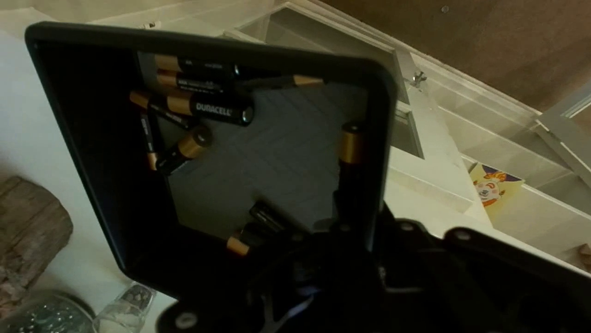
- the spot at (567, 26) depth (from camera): 109 cm
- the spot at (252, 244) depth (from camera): 22 cm
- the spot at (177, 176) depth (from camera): 24 cm
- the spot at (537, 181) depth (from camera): 97 cm
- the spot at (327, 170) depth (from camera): 18 cm
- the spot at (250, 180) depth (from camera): 21 cm
